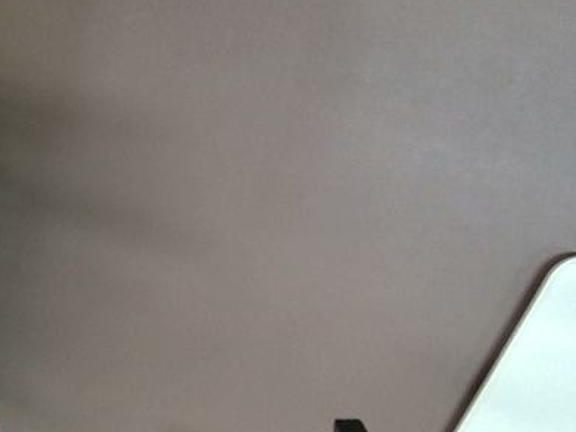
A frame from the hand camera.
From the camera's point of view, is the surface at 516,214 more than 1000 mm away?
Nope.
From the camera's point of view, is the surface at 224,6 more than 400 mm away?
Yep.
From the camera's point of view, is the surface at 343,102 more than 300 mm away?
Yep.
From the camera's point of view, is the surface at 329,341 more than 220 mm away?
Yep.
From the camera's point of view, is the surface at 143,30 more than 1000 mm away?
Nope.
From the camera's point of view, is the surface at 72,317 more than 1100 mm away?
Nope.
